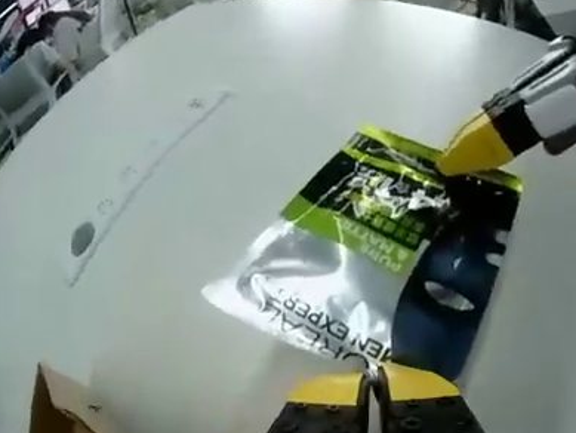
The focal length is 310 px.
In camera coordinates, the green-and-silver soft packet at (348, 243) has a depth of 6.1in.
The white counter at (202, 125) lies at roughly 13.7in from the camera.
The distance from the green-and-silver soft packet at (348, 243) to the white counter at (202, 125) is 10.4in.
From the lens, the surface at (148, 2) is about 94.6in away.
